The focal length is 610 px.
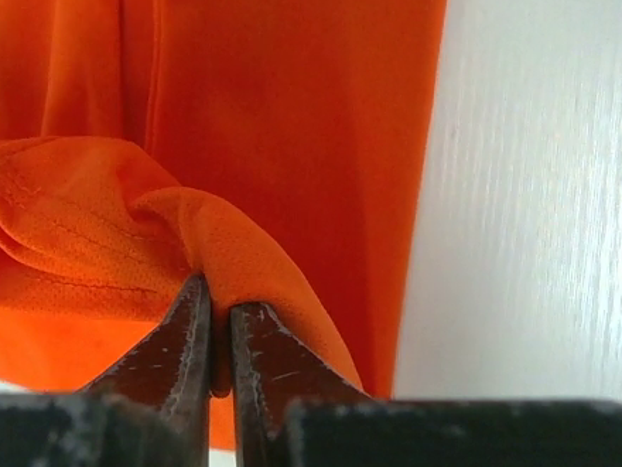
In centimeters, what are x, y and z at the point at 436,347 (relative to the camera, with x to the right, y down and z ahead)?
(4.5, 4.2, 23.7)

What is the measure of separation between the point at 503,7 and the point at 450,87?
0.093 ft

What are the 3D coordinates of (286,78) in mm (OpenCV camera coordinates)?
(-9, -55, 215)

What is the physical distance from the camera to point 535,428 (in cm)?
3.5

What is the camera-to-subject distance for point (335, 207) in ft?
0.74

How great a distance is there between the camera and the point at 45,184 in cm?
14.4

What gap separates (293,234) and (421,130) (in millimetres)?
59

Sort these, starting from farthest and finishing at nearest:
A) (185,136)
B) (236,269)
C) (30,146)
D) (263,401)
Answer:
(185,136)
(30,146)
(236,269)
(263,401)

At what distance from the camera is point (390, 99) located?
8.28 inches

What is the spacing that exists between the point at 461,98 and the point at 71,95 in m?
0.14

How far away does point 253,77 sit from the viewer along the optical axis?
21.8cm

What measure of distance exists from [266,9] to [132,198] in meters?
0.10

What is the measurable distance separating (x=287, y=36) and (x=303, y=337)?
0.414ft

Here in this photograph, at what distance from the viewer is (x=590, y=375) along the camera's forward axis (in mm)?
223

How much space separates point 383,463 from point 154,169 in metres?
0.14

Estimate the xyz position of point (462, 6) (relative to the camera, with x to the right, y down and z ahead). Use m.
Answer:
(0.048, -0.073, 0.201)

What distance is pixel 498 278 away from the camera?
0.730 ft

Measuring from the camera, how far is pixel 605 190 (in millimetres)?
205

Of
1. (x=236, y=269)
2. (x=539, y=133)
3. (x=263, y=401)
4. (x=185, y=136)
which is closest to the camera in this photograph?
(x=263, y=401)

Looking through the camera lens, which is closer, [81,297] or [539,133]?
[81,297]

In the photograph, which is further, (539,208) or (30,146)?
(539,208)

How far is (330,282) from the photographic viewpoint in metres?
0.23

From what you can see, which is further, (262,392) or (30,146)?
(30,146)
